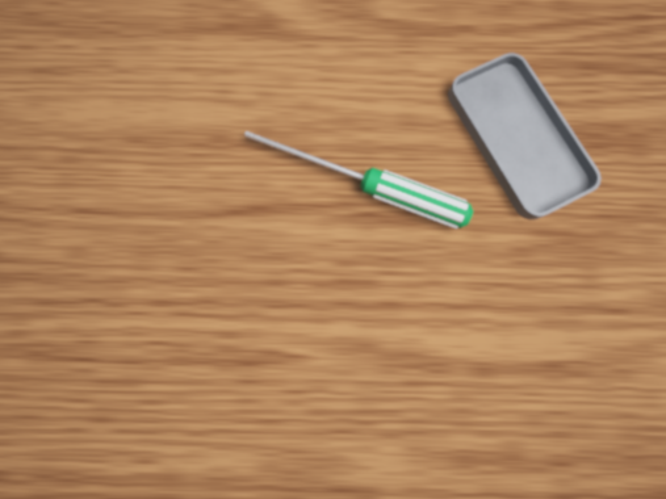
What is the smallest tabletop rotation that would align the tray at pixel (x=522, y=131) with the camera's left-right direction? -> 63 deg.
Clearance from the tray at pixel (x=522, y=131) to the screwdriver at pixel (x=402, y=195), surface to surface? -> 0.03 metres.
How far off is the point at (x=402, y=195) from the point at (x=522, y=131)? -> 0.10 metres.
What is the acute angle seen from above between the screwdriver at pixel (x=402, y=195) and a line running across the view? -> 21 deg.
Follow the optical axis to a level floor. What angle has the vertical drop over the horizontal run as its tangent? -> 80 deg.
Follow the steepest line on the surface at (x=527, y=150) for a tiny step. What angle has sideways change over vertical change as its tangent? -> 90 deg.
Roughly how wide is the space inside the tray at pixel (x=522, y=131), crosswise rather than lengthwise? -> 0.05 metres.
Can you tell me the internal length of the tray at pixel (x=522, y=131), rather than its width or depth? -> 0.10 metres.
